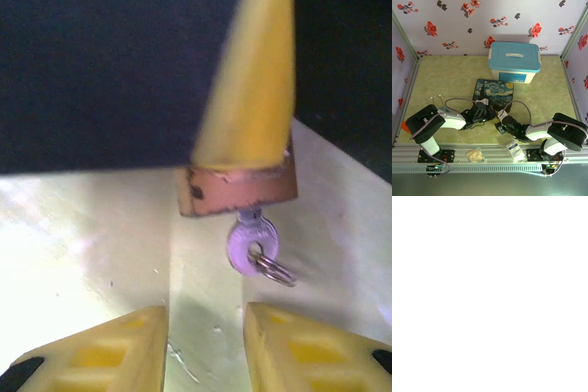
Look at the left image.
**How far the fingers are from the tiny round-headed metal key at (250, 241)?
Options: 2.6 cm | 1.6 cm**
2.6 cm

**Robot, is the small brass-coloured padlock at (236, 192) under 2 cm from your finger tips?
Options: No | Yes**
No

